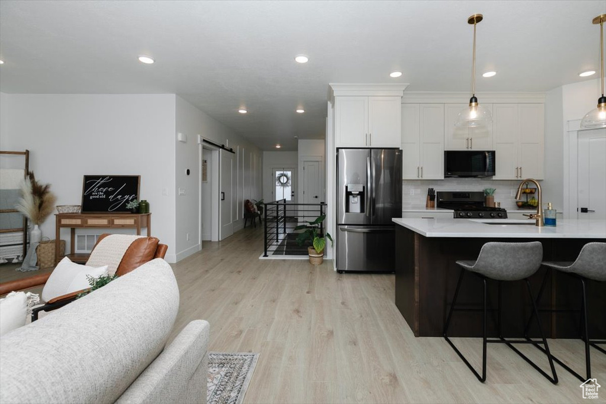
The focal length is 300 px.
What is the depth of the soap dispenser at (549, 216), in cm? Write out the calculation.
Edge pixels: (549, 202), (549, 226)
Actual span ≈ 20.6 cm
Apparent span = 226 - 202 = 24 px
Depth = focal length * actual span / apparent span = 300 * 20.6 / 24 = 257.5 cm
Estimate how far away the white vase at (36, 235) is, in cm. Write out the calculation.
Edge pixels: (36, 224), (35, 243)
Actual span ≈ 27.4 cm
Apparent span = sqrt((36 - 35)^2 + (243 - 224)^2) = 19 px
Depth = focal length * actual span / apparent span = 300 * 27.4 / 19 = 432.6 cm
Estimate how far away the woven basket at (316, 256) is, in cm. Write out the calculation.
Edge pixels: (312, 247), (312, 264)
Actual span ≈ 28.4 cm
Apparent span = 264 - 247 = 17 px
Depth = focal length * actual span / apparent span = 300 * 28.4 / 17 = 501.2 cm
